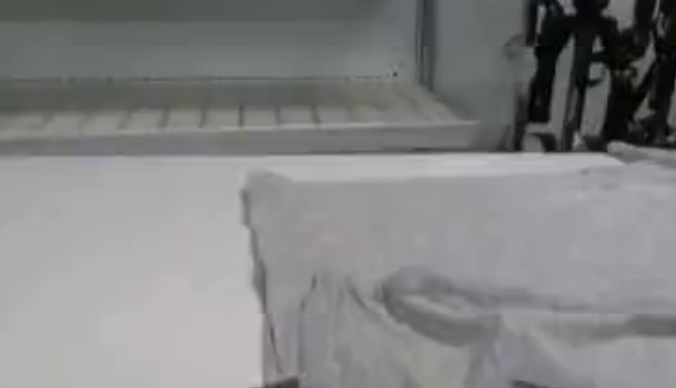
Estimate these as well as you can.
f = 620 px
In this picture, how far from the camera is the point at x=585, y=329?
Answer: 0.279 m.
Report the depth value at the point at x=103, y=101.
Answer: 1.090 m.
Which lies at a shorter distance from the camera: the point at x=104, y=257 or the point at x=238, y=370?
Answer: The point at x=238, y=370.
